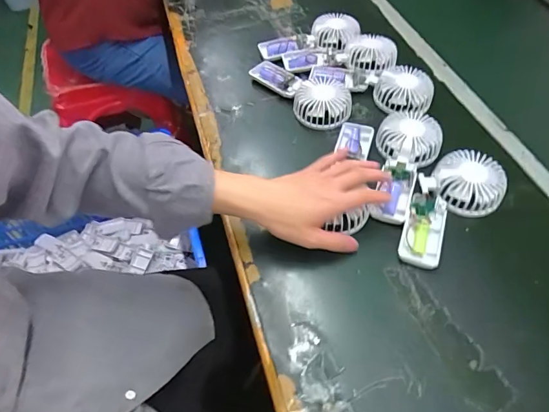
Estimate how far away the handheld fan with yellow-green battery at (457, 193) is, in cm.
48.6
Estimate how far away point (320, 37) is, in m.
0.670
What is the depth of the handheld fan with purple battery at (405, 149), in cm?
52.0
